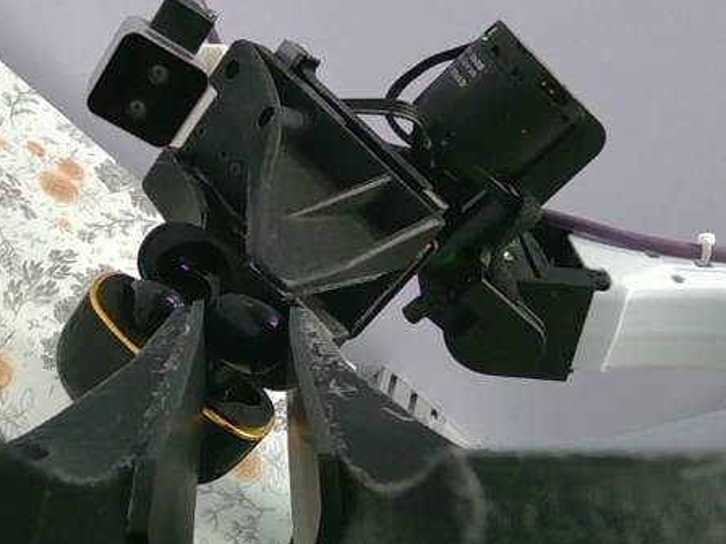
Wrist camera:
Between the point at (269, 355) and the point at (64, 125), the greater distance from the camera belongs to the point at (64, 125).
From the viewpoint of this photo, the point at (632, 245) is 0.373 m away.
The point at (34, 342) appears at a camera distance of 0.480 m.
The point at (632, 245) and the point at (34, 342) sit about 0.392 m from each other.
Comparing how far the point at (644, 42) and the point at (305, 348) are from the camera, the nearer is the point at (305, 348).
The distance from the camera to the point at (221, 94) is 0.245 m.
